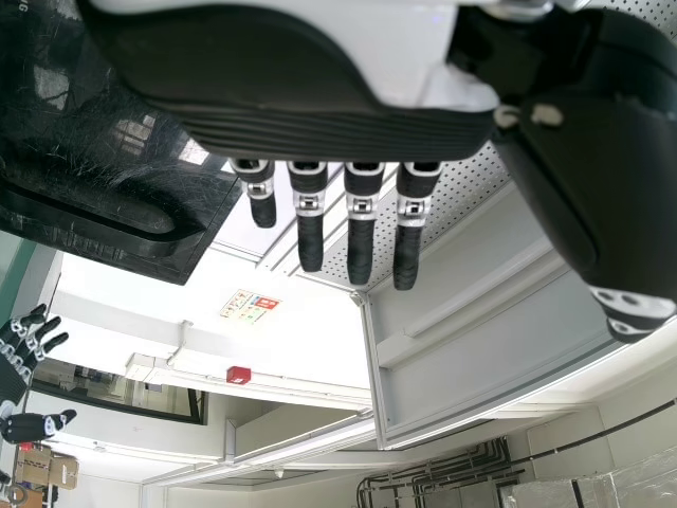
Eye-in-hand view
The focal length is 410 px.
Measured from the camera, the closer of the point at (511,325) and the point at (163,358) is the point at (511,325).
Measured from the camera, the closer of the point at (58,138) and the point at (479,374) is the point at (58,138).
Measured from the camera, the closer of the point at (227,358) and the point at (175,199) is the point at (175,199).
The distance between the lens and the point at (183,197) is 32.0 cm.
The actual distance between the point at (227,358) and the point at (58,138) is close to 111.8 cm.
